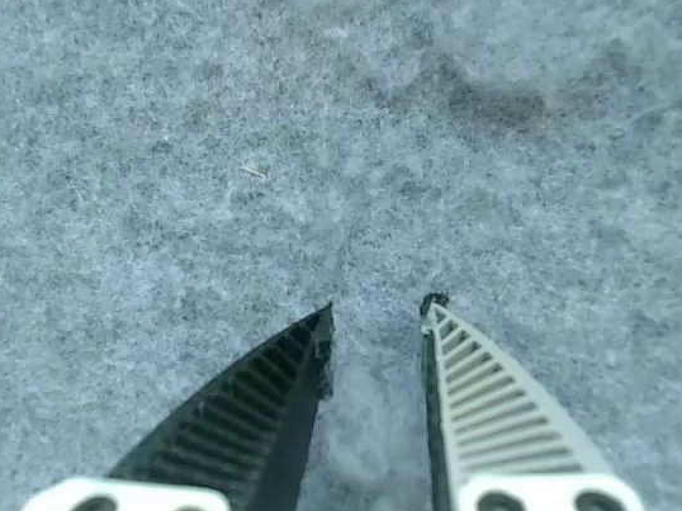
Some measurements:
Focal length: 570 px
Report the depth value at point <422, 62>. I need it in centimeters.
12.9 centimeters from the camera.
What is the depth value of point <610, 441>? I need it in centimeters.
12.0 centimeters.
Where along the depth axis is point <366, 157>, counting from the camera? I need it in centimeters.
13.3 centimeters or so.
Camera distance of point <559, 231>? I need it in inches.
Roughly 4.8 inches.
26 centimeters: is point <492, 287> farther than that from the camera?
No
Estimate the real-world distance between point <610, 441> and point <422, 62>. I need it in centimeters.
roughly 9.1 centimeters
